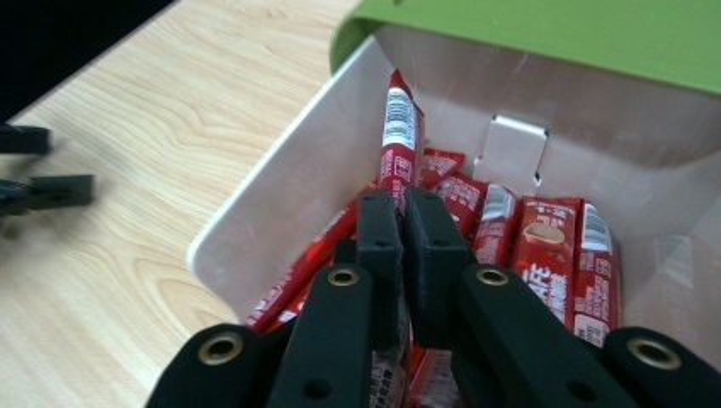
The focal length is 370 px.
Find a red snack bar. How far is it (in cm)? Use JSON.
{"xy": [541, 259], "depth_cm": 14.7}
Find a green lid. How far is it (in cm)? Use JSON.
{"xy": [652, 39], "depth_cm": 11.7}
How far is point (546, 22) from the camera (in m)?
0.130
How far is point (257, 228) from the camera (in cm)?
13.4
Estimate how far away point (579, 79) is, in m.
0.132
